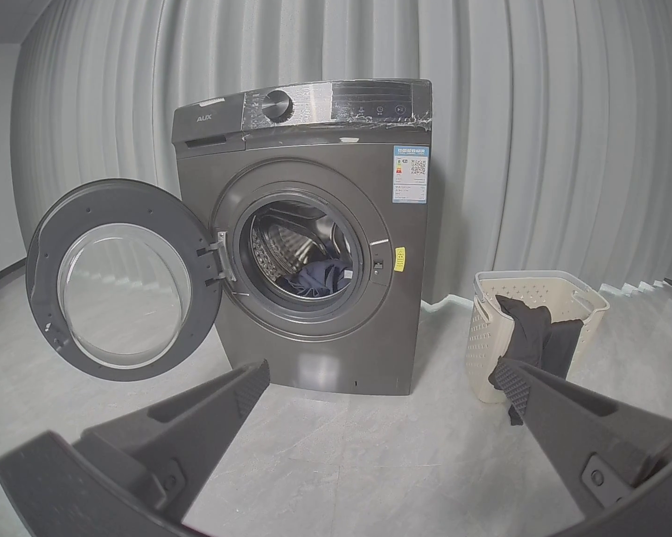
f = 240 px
[INFO] depth at the spot at (278, 92): 0.39m.
[INFO] measured depth of the spot at (552, 183): 0.79m.
[INFO] farther target (the spot at (235, 334), the spot at (222, 276)): The spot at (235, 334).
[INFO] more distant: the spot at (159, 302) or the spot at (529, 192): The spot at (529, 192).
[INFO] distance camera to the spot at (578, 175): 0.75m.
